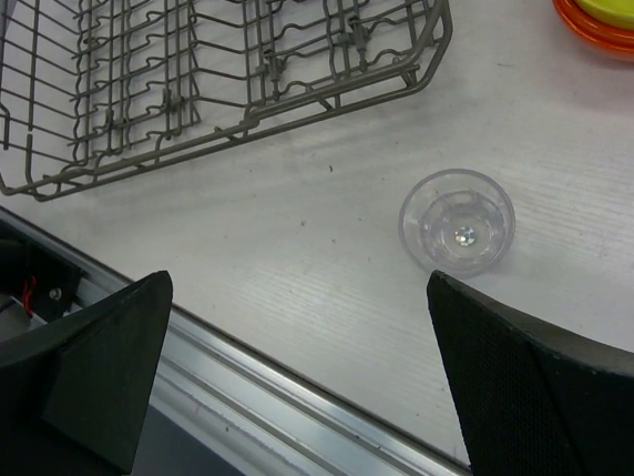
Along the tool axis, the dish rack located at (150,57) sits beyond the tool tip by 14 inches.
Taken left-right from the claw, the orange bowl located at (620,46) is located 7 inches to the right.
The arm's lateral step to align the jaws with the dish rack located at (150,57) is 7 inches to the left.
